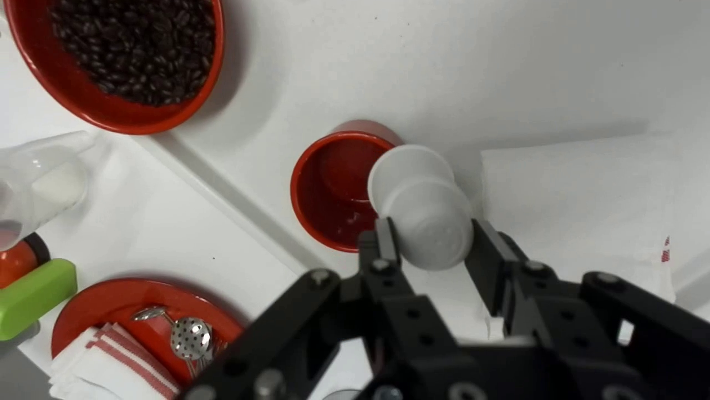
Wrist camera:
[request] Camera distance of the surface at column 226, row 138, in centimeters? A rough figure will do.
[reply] approx. 36 centimeters
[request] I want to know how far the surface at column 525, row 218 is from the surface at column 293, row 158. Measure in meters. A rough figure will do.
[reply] approx. 0.20 meters
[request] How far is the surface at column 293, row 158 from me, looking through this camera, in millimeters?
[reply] approx. 362 millimeters
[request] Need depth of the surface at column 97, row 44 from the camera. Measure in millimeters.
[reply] approx. 317 millimeters
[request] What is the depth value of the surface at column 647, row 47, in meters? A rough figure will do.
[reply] approx. 0.30 meters
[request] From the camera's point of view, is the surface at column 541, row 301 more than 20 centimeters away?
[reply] no
